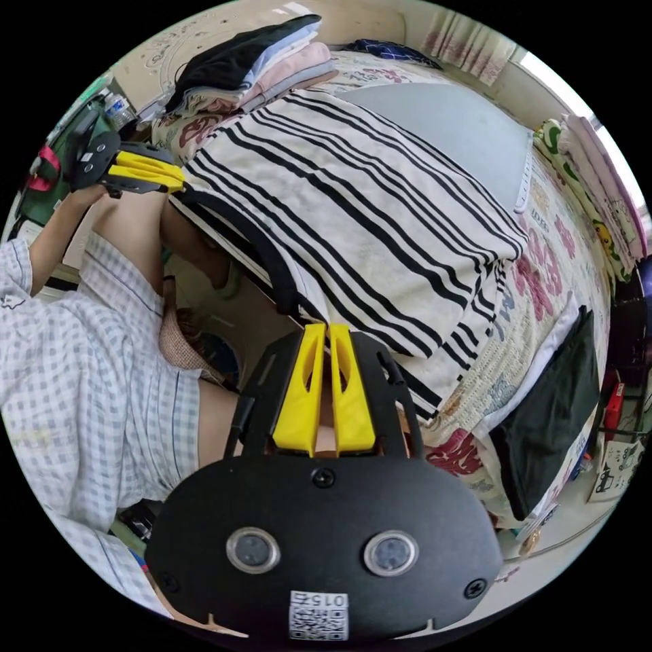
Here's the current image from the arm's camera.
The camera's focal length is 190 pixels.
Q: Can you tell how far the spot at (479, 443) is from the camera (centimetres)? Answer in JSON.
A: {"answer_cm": 20.3}
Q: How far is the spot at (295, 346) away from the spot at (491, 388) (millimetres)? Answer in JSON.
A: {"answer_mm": 286}
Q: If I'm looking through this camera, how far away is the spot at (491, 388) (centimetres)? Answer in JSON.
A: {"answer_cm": 20.9}
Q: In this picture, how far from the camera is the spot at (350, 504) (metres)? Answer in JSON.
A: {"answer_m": 0.038}
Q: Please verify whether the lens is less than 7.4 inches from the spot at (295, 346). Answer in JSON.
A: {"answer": true}
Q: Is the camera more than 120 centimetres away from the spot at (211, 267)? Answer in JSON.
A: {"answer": false}
